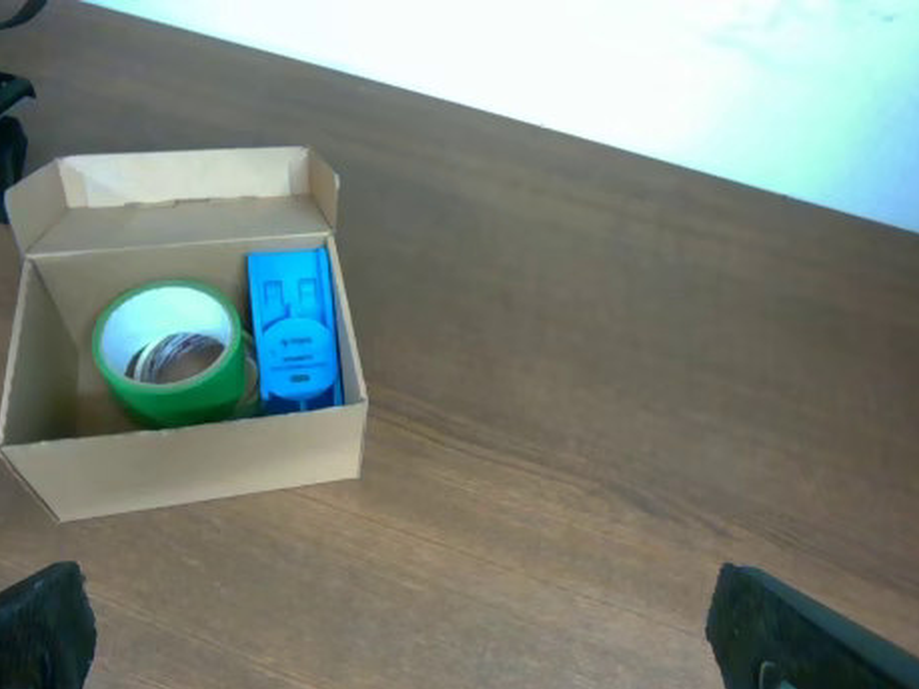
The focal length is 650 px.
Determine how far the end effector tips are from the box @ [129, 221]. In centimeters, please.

40.7 cm

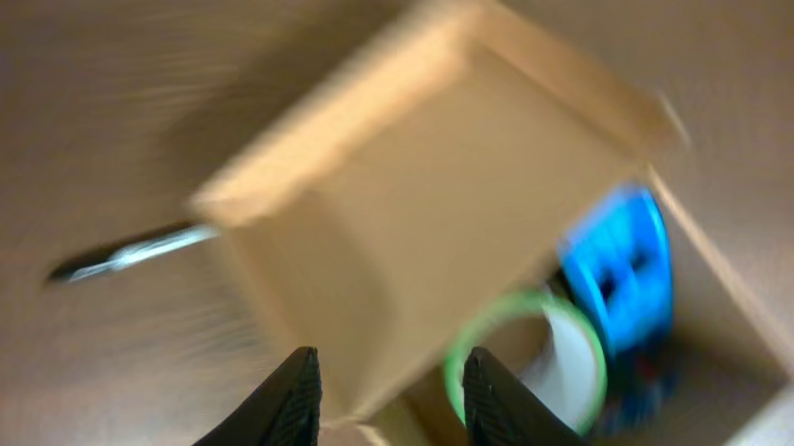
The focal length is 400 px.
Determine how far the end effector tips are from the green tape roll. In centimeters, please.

19.2 cm

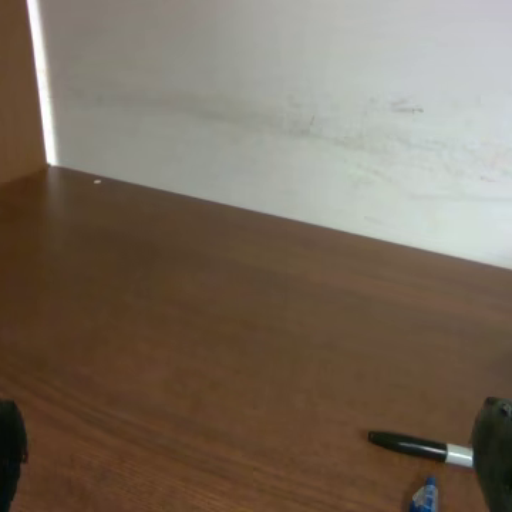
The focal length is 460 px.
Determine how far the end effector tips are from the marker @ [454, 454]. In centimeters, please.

26.9 cm

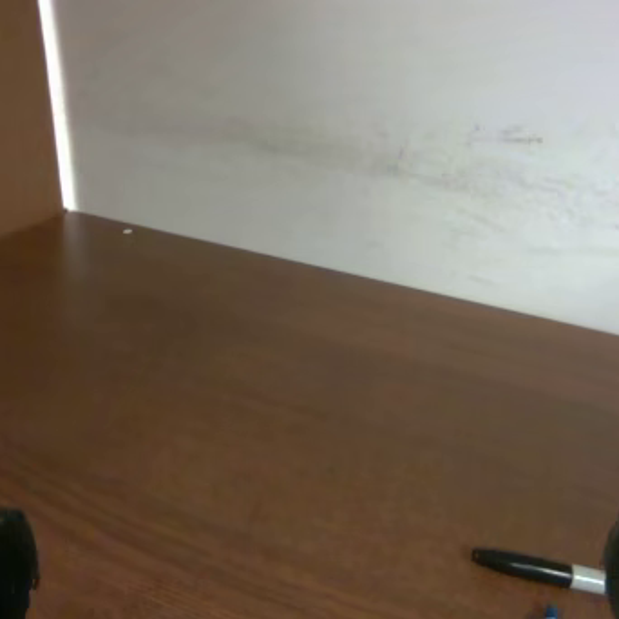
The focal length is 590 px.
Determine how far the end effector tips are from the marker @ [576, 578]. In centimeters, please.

26.7 cm

